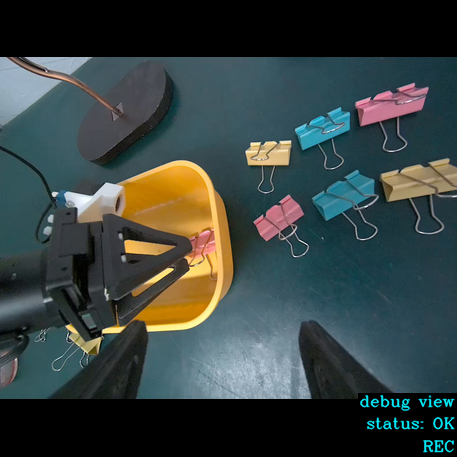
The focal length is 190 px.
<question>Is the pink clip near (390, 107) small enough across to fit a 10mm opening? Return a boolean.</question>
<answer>false</answer>
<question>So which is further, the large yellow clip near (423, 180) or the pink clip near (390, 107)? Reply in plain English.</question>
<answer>The pink clip, it's more distant.</answer>
